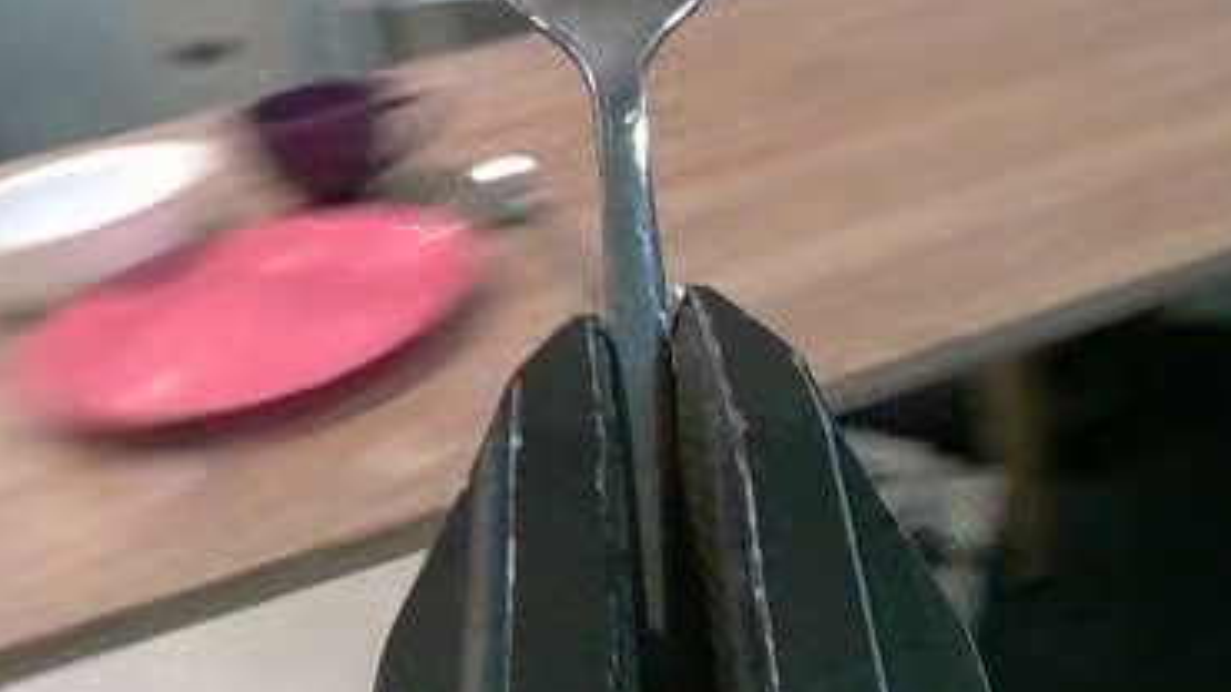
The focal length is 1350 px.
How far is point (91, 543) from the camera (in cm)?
47.5
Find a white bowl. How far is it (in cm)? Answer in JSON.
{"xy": [41, 234], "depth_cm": 76.7}
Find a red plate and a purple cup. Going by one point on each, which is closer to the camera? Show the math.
Red plate: pixel (247, 324), depth ≈ 61.2 cm
Purple cup: pixel (331, 134), depth ≈ 75.0 cm
Depths: 61.2 < 75.0
Closer: red plate
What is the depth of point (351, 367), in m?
0.55
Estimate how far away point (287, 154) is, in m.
0.75
